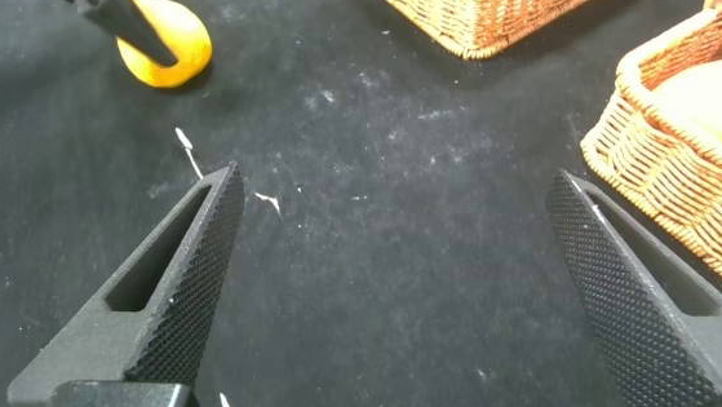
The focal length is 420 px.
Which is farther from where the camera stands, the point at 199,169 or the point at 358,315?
the point at 199,169

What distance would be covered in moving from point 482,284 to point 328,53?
24.4 cm

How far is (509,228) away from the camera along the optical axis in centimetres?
26.3

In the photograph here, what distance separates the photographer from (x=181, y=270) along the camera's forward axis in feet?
0.28

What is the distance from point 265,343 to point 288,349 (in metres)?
0.01

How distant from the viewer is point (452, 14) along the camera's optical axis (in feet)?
1.09

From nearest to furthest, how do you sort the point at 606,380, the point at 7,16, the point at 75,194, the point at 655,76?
the point at 606,380 → the point at 655,76 → the point at 75,194 → the point at 7,16

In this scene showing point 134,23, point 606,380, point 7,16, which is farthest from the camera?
point 7,16

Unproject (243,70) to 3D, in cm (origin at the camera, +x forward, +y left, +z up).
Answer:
(37.5, 10.5, 11.9)

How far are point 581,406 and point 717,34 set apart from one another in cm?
24.3

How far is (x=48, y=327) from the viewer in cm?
26.4

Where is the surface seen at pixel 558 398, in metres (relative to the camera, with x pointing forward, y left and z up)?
(0.210, -0.100, -0.098)

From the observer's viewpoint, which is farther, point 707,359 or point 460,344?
point 460,344

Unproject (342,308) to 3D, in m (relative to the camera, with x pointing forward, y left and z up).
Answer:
(0.249, 0.011, -0.062)

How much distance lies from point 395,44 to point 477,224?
0.623 ft

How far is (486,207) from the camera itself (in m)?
0.27

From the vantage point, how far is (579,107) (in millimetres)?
307

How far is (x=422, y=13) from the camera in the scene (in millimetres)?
363

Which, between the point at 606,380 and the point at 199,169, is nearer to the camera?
the point at 606,380

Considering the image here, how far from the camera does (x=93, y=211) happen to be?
30.9cm

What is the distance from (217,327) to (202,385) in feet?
0.11

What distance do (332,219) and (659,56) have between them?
0.22 metres

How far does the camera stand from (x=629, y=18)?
0.35 m
